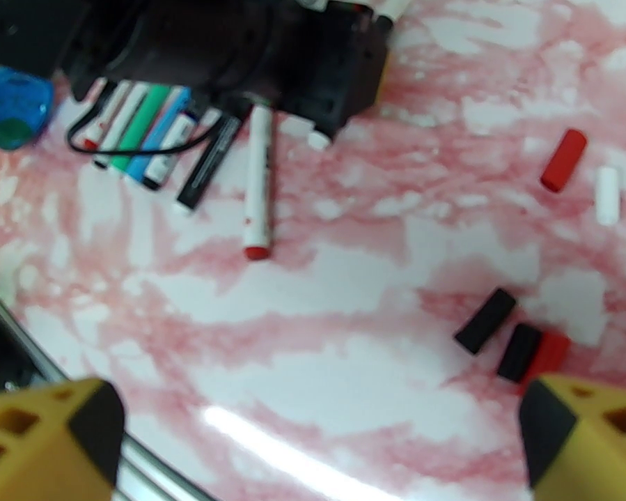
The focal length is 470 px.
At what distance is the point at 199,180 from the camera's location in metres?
0.33

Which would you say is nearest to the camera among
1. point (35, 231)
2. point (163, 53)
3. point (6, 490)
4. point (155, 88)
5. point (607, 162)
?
point (6, 490)

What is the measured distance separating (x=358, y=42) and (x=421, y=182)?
0.324 ft

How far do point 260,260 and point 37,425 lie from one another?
236 millimetres

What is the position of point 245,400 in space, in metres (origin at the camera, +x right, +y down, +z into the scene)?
(-0.042, 0.096, 0.281)

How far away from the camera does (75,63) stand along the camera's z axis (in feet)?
0.47

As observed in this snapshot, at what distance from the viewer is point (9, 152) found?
434 millimetres

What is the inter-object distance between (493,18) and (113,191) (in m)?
0.34

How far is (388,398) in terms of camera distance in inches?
9.89

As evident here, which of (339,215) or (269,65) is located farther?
(339,215)

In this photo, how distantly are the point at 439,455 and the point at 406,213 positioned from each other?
14.5 cm

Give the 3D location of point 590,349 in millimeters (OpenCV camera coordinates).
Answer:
(150, 59, 215)

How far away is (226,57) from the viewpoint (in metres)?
0.18

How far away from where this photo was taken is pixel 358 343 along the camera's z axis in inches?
10.48

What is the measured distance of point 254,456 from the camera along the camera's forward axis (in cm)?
26.9

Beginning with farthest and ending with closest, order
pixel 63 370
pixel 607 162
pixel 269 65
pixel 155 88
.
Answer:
pixel 155 88, pixel 63 370, pixel 607 162, pixel 269 65

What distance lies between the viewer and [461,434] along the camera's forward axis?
0.758 ft

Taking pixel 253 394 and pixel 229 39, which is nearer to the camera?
pixel 229 39

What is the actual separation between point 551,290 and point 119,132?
35.6 cm

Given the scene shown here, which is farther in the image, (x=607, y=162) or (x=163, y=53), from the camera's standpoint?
(x=607, y=162)

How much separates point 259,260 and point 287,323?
4.7 centimetres

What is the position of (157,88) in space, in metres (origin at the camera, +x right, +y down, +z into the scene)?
(-0.137, -0.137, 0.372)

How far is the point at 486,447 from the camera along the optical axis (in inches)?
8.80
